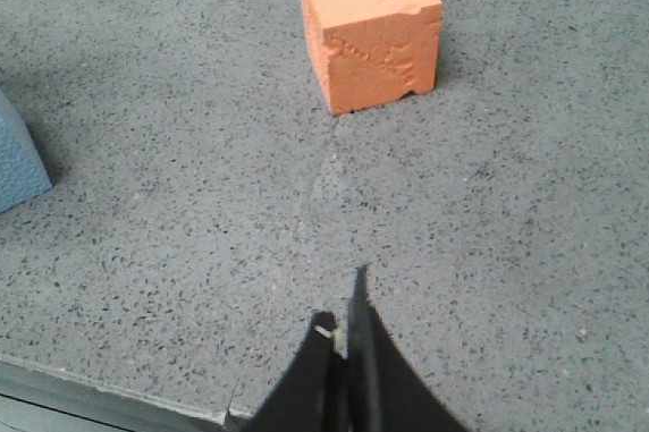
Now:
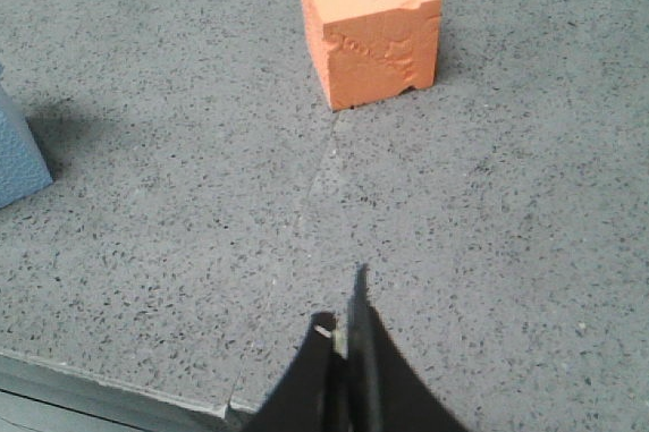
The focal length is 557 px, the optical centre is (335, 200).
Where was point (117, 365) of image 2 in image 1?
[116, 371]
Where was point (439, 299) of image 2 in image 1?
[439, 305]
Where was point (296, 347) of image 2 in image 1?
[296, 352]
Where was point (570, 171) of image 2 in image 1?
[570, 176]
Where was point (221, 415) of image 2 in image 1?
[220, 421]
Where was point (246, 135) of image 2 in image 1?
[246, 139]
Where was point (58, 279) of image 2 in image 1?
[57, 284]
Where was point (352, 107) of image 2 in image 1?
[352, 111]
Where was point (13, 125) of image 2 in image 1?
[12, 130]
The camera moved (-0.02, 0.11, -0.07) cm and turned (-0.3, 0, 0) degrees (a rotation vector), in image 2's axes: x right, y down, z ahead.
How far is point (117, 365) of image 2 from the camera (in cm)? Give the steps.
In image 1: (116, 371)
Lens distortion: small
Without the rotation = (116, 371) rotated by (0.3, 0, 0) degrees = (116, 368)
Shift in y = 368 - 365 = 3 px, too small to triangulate
Depth ~ 23.9 cm
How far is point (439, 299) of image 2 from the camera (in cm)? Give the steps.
In image 1: (439, 305)
Lens distortion: small
Without the rotation = (439, 305) rotated by (0.3, 0, 0) degrees = (439, 302)
Shift in y = 302 - 299 = 3 px, too small to triangulate
Depth ~ 24.7 cm
